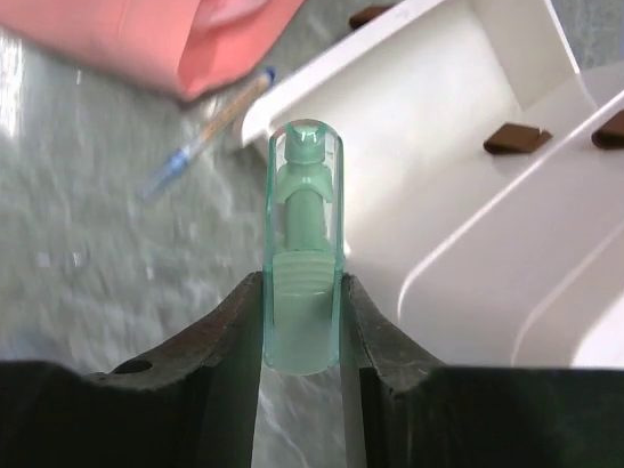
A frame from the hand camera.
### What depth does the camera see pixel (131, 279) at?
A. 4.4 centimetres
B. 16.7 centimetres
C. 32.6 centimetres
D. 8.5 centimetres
C.

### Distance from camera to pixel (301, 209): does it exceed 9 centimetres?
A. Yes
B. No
A.

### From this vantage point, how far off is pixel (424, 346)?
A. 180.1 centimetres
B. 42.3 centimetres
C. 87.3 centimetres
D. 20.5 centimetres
D.

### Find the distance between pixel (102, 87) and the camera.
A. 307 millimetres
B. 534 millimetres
A.

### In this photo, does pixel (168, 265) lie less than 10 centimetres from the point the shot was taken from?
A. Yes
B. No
B.

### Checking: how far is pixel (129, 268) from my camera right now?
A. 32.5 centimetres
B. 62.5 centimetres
A.

